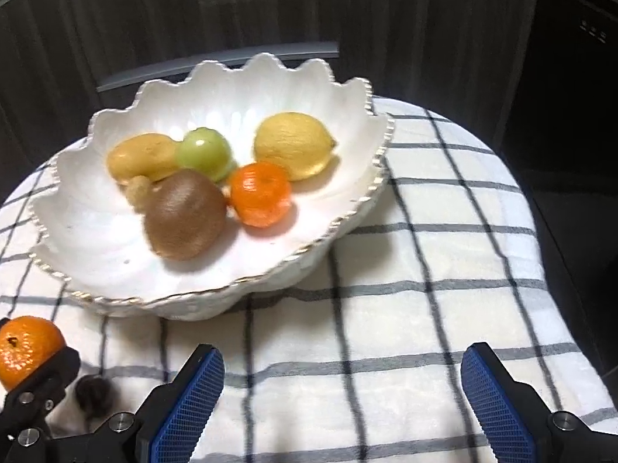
Input: If this image were a map with north pointing up, which of the orange at (259, 188) or the dark cherry at (94, 391) would lie further north?
Output: the orange
Input: To slip past the dark cherry at (94, 391) without contact, should the gripper travel along the right or left part of the frame?
Output: right
Input: Stitching this image onto the right end of a panorama, would the white scalloped bowl at (94, 246) sit nearer the stitch line than the far edge?
Output: yes
Input: If the dark cherry at (94, 391) and the orange at (259, 188) got mixed up and traded places, where would the orange at (259, 188) sit relative to the dark cherry at (94, 391) afterward, left or right?
Output: left
